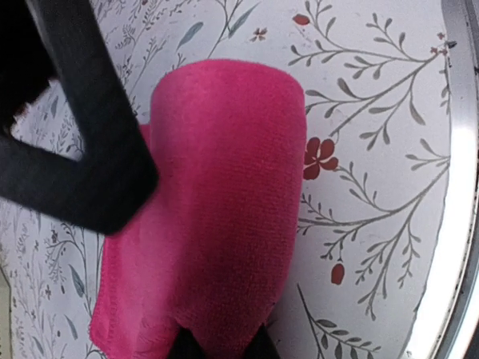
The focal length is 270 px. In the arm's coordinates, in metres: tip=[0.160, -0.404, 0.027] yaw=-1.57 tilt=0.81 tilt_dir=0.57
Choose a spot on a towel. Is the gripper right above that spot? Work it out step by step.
Towel: pixel (198, 264)
Where the gripper would land: (223, 326)
Offset right in the image ≈ 0.008 m (measured in the arm's xy plane; from this camera angle, the point appears left of the landing spot)
Offset up in the image ≈ 0.026 m
Image right, in the arm's axes = (cos(yaw), sin(yaw)) = (cos(-1.57), sin(-1.57)) = (0.001, -1.000)
Image up, in the arm's axes = (-sin(yaw), cos(yaw)) = (1.000, 0.001)
Move = offset right · image right + offset up · image up = 0.008 · (0.001, -1.000) + 0.026 · (1.000, 0.001) = (0.026, -0.008) m
Target = tip + move = (0.160, -0.404) + (0.026, -0.008) = (0.186, -0.412) m
Distance to move = √(0.026² + (-0.008)²) = 0.027 m
Lined up (within 0.02 m)? 0.027 ≥ 0.02, so no
